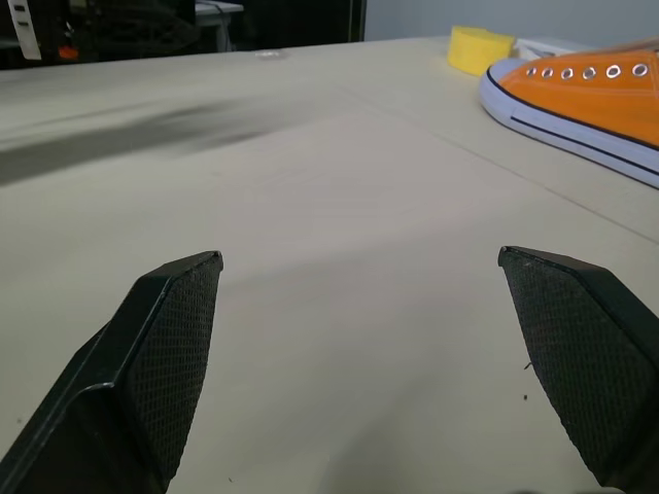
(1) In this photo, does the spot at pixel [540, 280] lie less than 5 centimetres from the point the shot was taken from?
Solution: No
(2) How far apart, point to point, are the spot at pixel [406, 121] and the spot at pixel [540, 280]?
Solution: About 34.6 centimetres
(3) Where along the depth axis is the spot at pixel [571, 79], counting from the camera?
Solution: About 36.0 centimetres
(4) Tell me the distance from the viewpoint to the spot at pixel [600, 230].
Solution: About 24.9 centimetres
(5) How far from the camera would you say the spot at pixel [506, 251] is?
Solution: About 10.1 centimetres
